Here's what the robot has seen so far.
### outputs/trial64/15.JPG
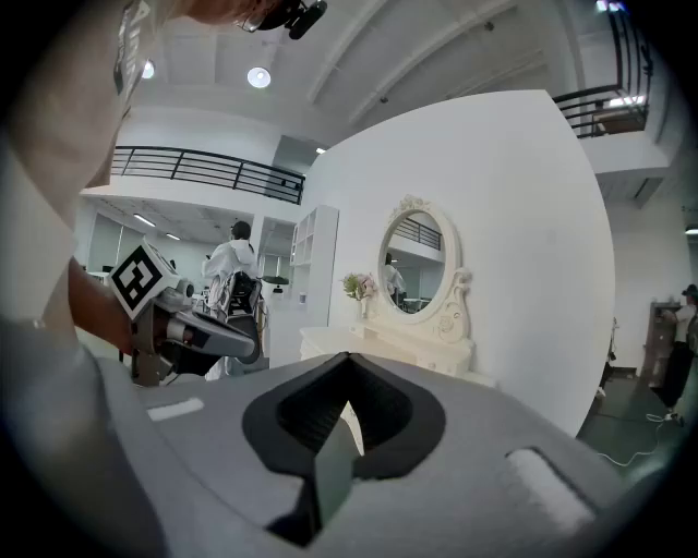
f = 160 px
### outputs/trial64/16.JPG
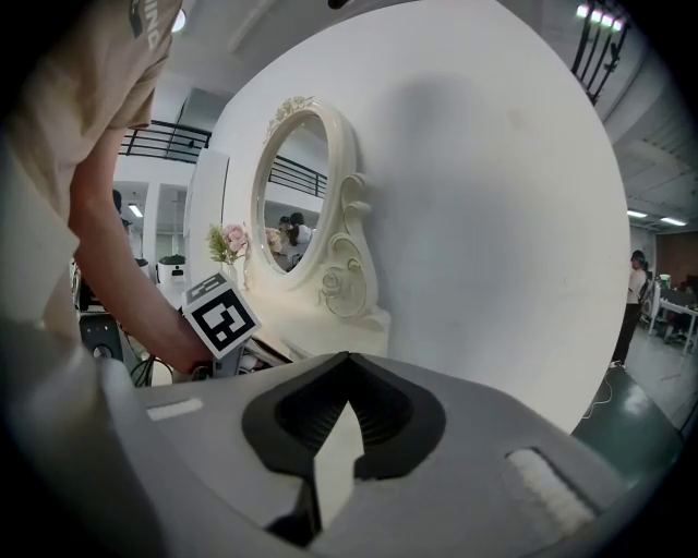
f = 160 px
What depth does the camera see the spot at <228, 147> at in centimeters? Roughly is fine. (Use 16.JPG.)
99
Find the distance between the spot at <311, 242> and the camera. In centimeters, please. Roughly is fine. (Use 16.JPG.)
37
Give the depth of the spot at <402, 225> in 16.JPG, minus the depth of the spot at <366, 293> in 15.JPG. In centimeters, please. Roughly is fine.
-75
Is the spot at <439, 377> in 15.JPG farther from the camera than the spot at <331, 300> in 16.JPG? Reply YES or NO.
NO
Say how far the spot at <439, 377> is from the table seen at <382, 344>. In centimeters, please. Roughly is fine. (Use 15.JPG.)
85
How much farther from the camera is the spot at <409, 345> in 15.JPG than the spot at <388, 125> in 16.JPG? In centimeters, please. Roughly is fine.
38
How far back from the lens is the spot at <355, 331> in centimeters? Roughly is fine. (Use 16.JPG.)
32
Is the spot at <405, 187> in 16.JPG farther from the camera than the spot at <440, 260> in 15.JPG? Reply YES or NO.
NO
